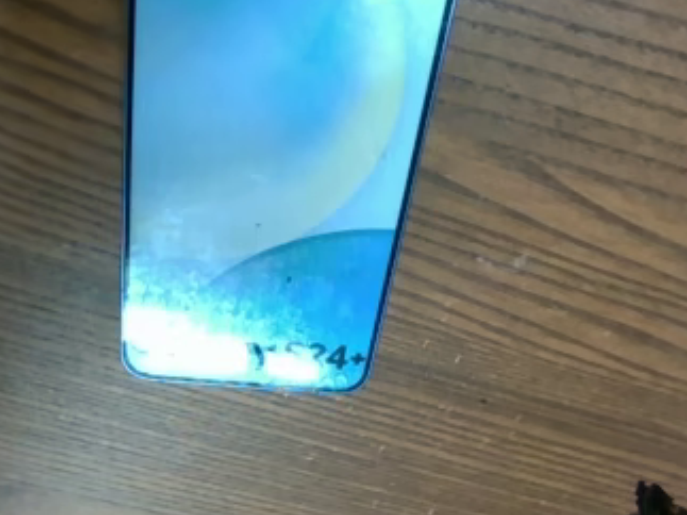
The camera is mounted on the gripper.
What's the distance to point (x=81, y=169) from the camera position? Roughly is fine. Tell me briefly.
That's 18 centimeters.
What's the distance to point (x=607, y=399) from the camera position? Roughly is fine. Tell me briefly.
That's 24 centimeters.
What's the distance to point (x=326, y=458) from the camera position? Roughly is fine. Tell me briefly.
That's 24 centimeters.
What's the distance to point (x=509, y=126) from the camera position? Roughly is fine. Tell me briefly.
That's 19 centimeters.
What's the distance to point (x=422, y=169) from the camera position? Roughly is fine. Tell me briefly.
That's 19 centimeters.
